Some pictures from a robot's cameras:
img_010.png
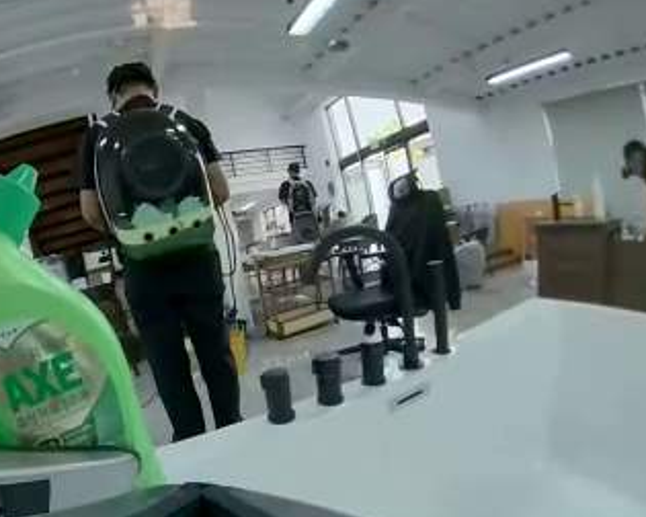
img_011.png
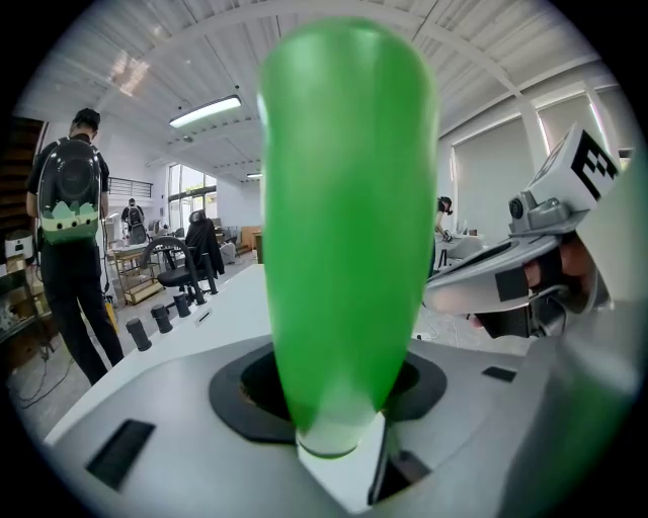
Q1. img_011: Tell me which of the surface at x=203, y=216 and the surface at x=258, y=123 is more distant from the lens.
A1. the surface at x=258, y=123

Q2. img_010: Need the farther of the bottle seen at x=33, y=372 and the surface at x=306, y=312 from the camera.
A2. the surface at x=306, y=312

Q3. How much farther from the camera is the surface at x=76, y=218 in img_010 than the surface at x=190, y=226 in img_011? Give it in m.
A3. 1.90 m

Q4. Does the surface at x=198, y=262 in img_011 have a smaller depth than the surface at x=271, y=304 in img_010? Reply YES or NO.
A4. YES

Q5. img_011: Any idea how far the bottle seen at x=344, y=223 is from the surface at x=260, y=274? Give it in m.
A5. roughly 1.10 m

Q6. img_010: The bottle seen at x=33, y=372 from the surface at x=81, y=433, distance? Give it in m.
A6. roughly 0.04 m

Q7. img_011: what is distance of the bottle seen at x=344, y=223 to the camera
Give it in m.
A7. roughly 0.04 m

